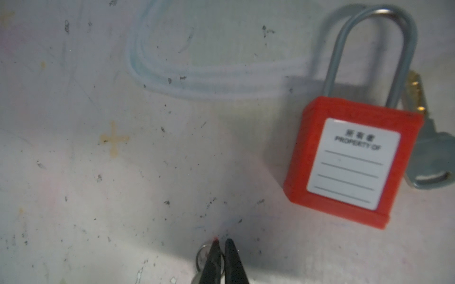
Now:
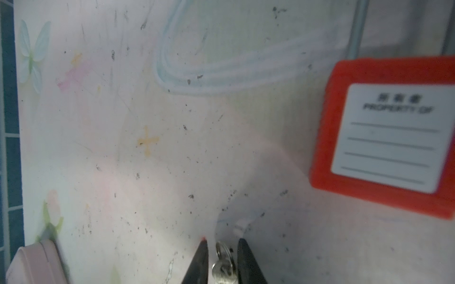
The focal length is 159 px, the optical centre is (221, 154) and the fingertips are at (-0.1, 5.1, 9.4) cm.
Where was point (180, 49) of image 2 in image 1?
[161, 42]
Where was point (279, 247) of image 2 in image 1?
[253, 250]
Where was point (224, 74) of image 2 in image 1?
[210, 80]
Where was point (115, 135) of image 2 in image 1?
[67, 127]
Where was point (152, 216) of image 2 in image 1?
[118, 223]
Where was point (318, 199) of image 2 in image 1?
[289, 208]
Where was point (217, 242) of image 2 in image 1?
[201, 247]
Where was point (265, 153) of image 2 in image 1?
[246, 165]
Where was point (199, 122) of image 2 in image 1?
[180, 126]
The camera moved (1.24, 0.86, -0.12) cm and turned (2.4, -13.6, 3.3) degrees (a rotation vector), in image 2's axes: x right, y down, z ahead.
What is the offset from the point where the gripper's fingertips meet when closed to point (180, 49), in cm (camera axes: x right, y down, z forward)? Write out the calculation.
Same point in image 1: (161, 42)
Lens distortion: small
Corrected for the turn = (161, 42) rotated by (-2.4, 13.6, -3.3) degrees = (197, 60)
Parallax in x = 197 - 180 = 17 px
Pixels from centre = 197 - 221 = -24 px
Depth = (focal length × move right - pixels from centre × move ahead) / parallax = (159 × 1.24 - (-24) × (-0.12)) / 17 = (197.16 - 2.88) / 17 = 194.28 / 17 = 11.4 cm
Right of the camera ≈ -2.9 cm
Down from the camera ≈ -7.1 cm
From the fingertips = (right, down, depth) - fingertips = (-2.9, -7.1, 11.4) - (-0.1, 5.1, 9.4) = (-2.8, -12.2, 2.0) cm
Between the fingers? no
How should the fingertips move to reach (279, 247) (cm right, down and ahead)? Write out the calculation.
Same point in image 1: (253, 250)
Lens distortion: small
Corrected for the turn = (253, 250) rotated by (-2.4, 13.6, -3.3) degrees = (303, 265)
Parallax in x = 303 - 279 = 24 px
Pixels from centre = 303 - 221 = 82 px
Depth = (focal length × move right - pixels from centre × move ahead) / parallax = (159 × 1.24 - 82 × (-0.12)) / 24 = (197.16 - (-9.84)) / 24 = 207 / 24 = 8.6 cm
Right of the camera ≈ 3.2 cm
Down from the camera ≈ 4.7 cm
From the fingertips = (right, down, depth) - fingertips = (3.2, 4.7, 8.6) - (-0.1, 5.1, 9.4) = (3.3, -0.4, -0.8) cm
Between the fingers? maybe
